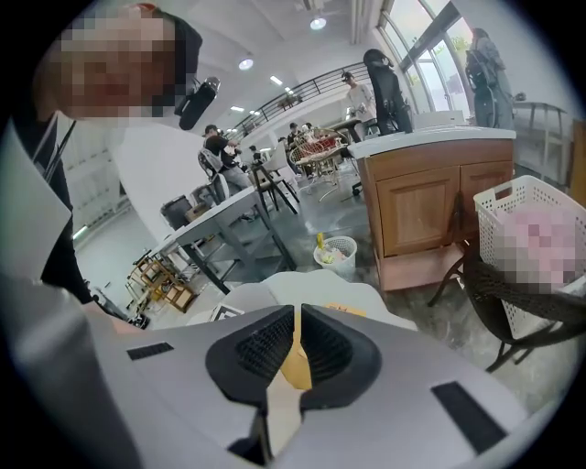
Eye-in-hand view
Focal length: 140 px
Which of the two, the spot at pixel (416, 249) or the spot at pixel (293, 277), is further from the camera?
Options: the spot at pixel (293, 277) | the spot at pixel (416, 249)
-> the spot at pixel (293, 277)
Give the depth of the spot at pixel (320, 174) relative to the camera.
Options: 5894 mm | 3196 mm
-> 3196 mm
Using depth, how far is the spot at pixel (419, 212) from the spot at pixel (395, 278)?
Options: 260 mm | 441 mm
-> 441 mm
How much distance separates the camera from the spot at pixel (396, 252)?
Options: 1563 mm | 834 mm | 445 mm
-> 445 mm
